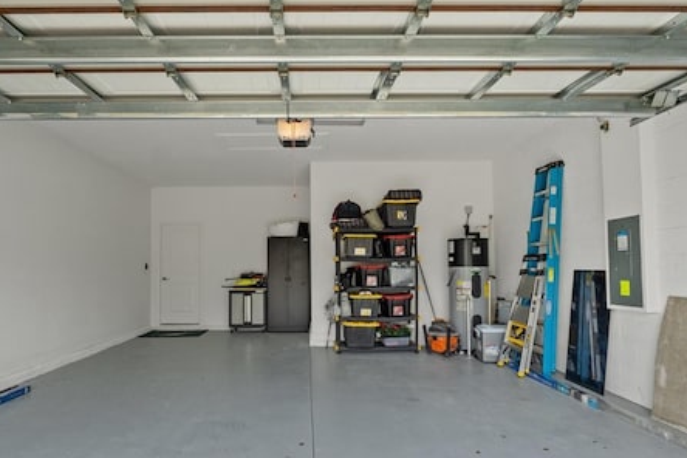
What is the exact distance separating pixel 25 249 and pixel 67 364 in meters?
1.58

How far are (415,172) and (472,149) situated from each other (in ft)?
2.94

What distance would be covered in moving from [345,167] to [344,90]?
3.36m

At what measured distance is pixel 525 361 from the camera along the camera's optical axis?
4.43 meters

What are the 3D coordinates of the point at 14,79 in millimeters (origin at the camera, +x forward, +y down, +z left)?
(2421, -954, 2120)

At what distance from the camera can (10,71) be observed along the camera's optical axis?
91.4 inches

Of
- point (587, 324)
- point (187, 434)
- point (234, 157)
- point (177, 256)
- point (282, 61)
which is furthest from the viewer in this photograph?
point (177, 256)

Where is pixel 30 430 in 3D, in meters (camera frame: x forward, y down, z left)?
(2.61, 1.50, 2.33)

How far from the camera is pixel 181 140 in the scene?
489 centimetres

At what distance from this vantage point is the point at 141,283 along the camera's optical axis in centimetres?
702

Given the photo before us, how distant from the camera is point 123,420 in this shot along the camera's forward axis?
2.87m

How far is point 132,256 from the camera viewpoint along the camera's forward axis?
669 centimetres

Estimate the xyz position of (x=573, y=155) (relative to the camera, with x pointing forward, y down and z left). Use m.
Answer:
(4.48, -0.75, -2.39)

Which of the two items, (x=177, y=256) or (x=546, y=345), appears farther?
(x=177, y=256)

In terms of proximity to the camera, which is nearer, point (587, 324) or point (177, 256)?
point (587, 324)

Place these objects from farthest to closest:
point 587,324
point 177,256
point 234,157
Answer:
point 177,256 → point 234,157 → point 587,324

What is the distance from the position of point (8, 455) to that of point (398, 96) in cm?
354

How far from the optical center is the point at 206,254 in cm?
761

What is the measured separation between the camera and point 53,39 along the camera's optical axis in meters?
2.02

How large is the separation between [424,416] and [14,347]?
13.6ft

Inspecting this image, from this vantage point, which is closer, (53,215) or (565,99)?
(565,99)

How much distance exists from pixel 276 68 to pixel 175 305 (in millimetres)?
6330

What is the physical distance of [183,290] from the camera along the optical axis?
751 cm
